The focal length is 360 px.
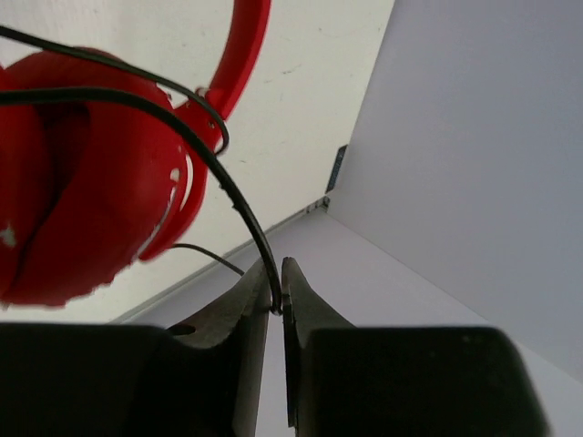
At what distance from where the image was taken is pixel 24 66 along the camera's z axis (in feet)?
0.34

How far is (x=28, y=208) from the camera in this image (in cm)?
10.3

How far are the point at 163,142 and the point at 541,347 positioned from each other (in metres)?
0.73

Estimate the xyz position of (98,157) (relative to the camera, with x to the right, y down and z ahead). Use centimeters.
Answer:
(-5.7, -2.0, 10.5)

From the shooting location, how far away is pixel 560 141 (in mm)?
483

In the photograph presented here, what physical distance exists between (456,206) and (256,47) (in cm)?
55.4

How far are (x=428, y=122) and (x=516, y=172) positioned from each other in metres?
0.15

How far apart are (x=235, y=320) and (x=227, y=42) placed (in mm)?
128

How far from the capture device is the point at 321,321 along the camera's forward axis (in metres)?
0.08

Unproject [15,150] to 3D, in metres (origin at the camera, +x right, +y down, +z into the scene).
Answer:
(-0.076, -0.020, 0.098)

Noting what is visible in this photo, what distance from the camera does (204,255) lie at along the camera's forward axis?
0.53 m

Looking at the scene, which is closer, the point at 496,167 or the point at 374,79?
the point at 496,167

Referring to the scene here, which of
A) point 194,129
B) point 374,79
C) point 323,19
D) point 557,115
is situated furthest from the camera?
point 374,79

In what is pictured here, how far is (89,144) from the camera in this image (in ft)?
0.34

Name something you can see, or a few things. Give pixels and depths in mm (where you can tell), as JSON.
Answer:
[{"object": "thin black cable", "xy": [239, 202]}, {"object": "red ear cup", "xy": [82, 173], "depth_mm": 105}]

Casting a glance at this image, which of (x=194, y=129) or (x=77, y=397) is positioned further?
(x=194, y=129)

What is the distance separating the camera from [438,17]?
0.52m

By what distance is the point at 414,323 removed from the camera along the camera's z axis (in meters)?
0.63
